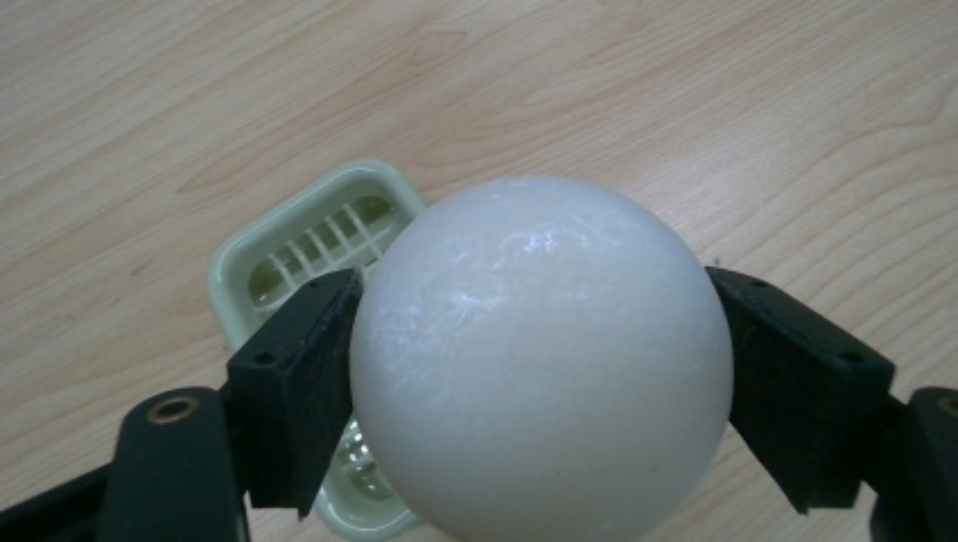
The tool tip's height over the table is 3.3in.
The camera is 7.7in above the table.
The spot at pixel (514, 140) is 0.0in above the table.
